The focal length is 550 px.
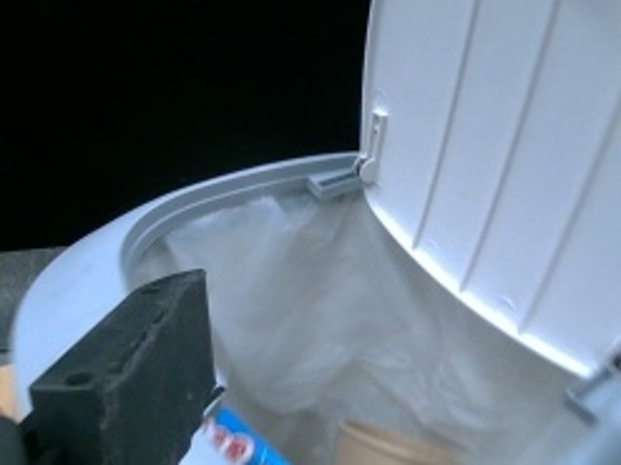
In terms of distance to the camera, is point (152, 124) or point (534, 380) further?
point (152, 124)

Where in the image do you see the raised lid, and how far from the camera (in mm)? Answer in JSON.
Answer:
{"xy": [594, 121], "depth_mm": 168}

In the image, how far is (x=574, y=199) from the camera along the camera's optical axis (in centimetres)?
18.1

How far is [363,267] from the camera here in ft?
0.952

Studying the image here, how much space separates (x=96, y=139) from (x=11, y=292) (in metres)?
0.473

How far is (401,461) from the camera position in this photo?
298mm

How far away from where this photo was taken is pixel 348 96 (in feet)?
4.305

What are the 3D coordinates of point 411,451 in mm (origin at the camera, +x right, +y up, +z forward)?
(57, -125, 301)

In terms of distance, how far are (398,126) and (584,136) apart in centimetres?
9.0

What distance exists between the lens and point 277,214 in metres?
0.266

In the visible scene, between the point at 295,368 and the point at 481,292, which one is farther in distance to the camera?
the point at 295,368

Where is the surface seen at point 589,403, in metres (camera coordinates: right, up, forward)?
(0.086, -0.053, 0.158)

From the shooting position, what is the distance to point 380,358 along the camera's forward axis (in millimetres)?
311

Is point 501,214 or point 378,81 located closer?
point 501,214

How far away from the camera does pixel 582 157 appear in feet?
0.573

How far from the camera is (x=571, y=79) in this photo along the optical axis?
0.562 feet

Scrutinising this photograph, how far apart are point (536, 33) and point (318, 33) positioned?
109.7 centimetres

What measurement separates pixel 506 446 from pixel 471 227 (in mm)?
128
